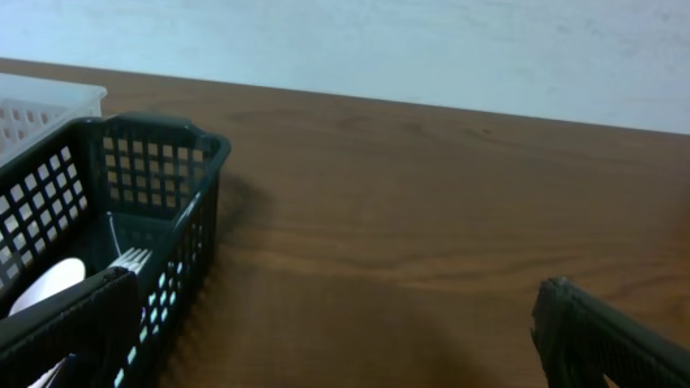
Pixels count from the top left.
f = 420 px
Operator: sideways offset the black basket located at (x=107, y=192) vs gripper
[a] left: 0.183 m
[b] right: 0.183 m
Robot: a
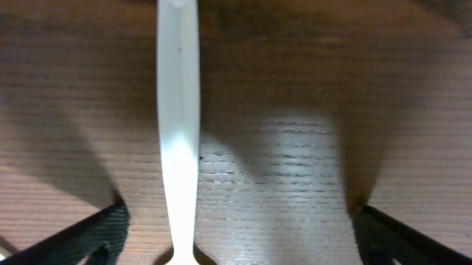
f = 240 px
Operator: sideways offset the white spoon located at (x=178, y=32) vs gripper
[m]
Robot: left: 0.013 m
